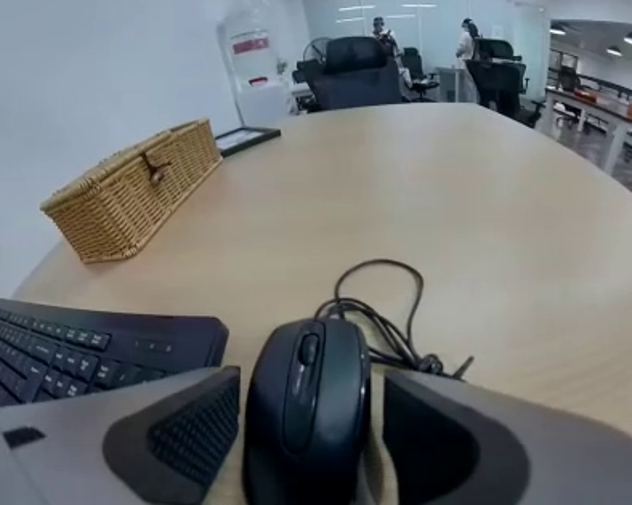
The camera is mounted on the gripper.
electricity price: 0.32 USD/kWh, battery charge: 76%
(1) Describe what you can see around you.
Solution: A mouse with a bundled cable sits between your gripper's fingers on a light table, with a keyboard to the left and a lidded basket farther back. Beyond the table are office chairs, a water dispenser and a couple of people near a glass partition.
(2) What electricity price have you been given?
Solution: 0.32 USD/kWh
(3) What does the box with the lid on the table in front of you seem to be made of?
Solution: It seems to be made of woven wicker.
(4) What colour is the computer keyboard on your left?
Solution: Black
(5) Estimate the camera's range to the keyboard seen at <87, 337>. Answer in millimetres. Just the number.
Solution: 132
